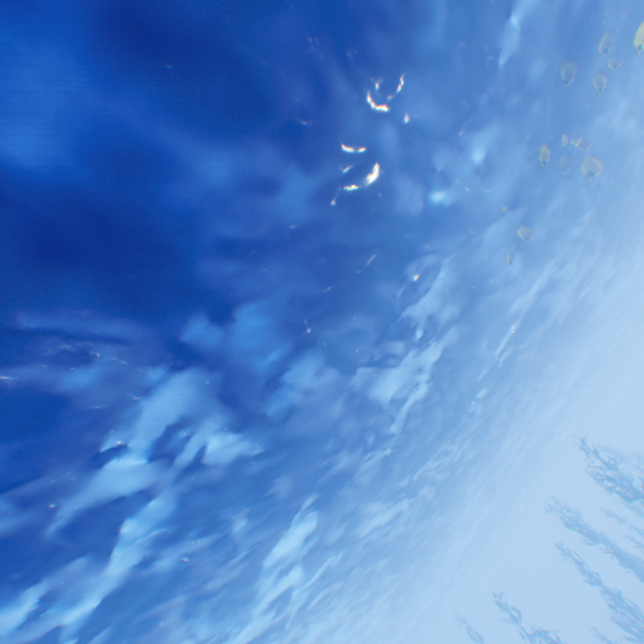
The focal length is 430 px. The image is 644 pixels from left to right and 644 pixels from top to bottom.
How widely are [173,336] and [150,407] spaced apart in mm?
1554

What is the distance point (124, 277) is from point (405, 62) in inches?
252

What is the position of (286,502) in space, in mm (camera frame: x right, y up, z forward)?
(-1142, -5866, 13421)

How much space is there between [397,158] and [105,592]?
12.0 metres

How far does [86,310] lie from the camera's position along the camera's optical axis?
258 inches

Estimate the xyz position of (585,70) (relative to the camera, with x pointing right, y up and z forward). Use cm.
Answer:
(751, 708, 1286)

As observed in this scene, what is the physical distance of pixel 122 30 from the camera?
17.7ft

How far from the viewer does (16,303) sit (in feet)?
19.3

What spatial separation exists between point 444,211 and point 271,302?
219 inches

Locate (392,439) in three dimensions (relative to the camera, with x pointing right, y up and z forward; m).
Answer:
(2.80, -4.69, 16.61)

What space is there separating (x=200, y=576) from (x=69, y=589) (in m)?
4.13

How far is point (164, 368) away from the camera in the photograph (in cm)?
795

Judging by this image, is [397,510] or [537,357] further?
[537,357]

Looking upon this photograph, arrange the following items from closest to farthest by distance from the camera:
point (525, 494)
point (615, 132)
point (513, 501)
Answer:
point (615, 132)
point (513, 501)
point (525, 494)

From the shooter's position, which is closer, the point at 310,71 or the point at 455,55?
the point at 310,71

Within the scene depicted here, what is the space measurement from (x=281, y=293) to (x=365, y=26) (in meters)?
4.78

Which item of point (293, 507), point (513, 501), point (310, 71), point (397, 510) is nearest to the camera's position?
point (310, 71)

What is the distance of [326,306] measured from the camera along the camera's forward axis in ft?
33.4

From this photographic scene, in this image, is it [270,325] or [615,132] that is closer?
[270,325]

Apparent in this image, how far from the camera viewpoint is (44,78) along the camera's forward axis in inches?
202

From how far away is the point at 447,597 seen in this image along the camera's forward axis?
185ft

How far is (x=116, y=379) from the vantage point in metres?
7.39

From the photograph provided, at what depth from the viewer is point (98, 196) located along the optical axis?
236 inches
